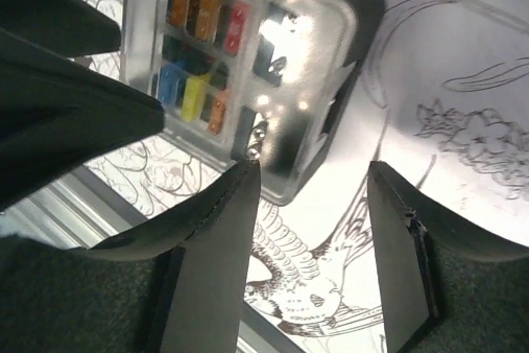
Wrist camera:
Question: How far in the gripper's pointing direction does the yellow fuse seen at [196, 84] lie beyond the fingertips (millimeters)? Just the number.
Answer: 28

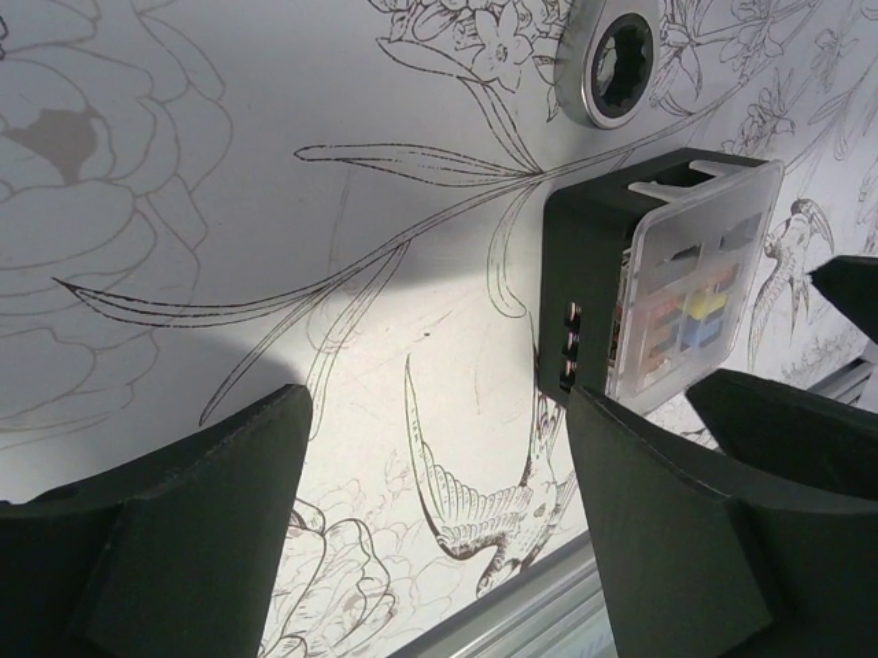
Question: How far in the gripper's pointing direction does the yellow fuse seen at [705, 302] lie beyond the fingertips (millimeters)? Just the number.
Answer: 53

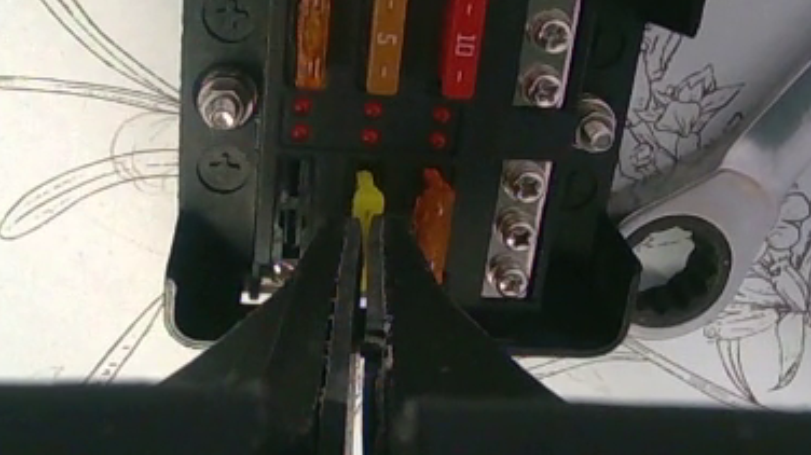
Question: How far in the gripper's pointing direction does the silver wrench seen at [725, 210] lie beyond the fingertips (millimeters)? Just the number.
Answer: 22

